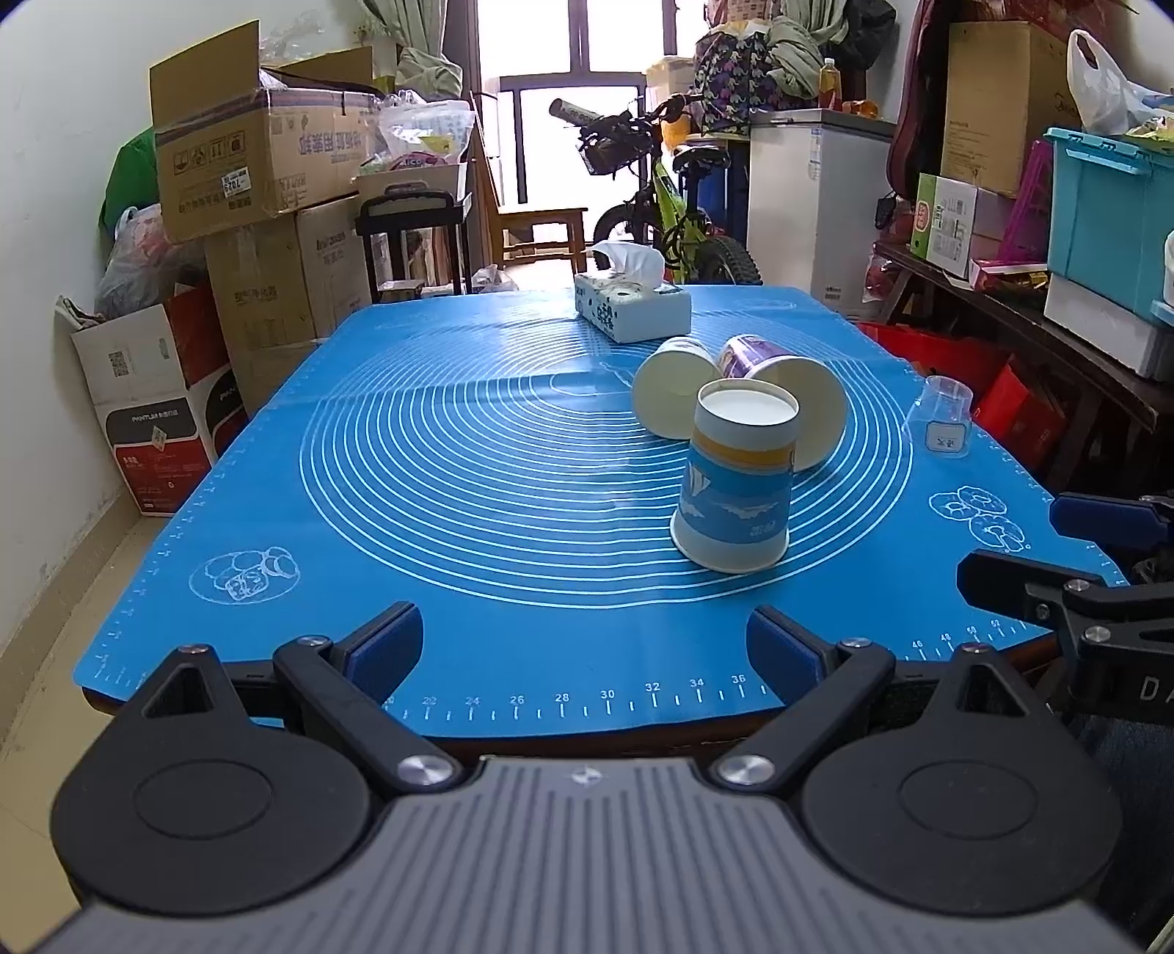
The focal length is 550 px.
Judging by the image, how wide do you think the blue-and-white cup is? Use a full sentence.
The blue-and-white cup is approximately 0.055 metres in width.
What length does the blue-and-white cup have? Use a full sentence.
The length of the blue-and-white cup is about 0.102 metres.
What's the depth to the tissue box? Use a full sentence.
From the lens, the tissue box is about 0.546 metres away.
